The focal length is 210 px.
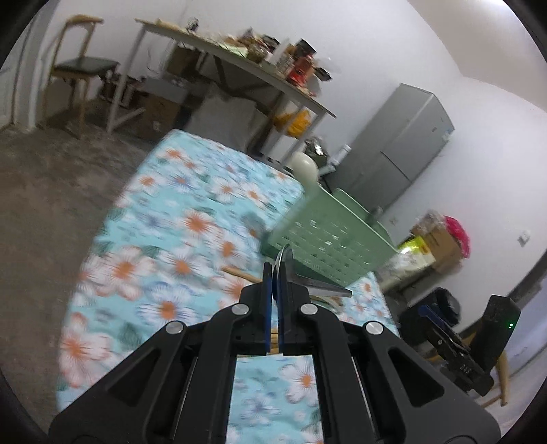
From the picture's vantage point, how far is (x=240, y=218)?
33.6 cm

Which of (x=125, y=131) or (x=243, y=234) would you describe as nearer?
(x=243, y=234)

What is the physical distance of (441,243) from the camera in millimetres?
1286

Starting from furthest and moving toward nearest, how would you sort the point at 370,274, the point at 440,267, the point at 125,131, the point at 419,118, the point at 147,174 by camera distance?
the point at 419,118 → the point at 440,267 → the point at 125,131 → the point at 370,274 → the point at 147,174

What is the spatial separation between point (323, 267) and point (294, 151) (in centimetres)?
88.3

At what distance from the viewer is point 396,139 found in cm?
168.6

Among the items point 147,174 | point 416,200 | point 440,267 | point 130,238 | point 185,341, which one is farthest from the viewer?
point 416,200

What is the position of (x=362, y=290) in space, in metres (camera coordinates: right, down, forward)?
(0.190, 0.159, 0.409)

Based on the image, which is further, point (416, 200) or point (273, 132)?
point (416, 200)

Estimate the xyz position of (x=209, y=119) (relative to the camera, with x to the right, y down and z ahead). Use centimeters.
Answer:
(-44.5, -66.8, 127.2)

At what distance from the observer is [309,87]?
1.94 metres

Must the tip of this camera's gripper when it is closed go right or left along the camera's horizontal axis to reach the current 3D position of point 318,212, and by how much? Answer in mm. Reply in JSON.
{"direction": "right", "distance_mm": 58}

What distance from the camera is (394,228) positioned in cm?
215.1

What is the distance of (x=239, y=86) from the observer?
165.2cm

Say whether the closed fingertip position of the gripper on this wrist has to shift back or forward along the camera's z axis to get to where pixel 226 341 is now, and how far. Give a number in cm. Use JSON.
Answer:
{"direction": "back", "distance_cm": 7.2}

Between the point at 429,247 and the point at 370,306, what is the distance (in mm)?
1448

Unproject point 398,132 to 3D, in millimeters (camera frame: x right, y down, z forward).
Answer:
(1202, -834, 1680)

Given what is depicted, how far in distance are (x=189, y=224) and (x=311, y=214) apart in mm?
166

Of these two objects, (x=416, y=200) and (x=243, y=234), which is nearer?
(x=243, y=234)

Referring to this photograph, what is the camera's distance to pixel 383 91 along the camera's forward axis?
6.244 feet

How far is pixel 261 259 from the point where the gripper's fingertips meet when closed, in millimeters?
176

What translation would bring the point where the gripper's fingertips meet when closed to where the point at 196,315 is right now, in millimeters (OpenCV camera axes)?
(-83, 69, 63)

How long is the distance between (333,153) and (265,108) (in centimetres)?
109.5

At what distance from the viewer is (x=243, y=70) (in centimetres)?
155.2

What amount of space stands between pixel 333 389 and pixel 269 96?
2035 mm

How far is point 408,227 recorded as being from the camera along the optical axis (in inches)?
78.16

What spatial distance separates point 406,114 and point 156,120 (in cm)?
217.9
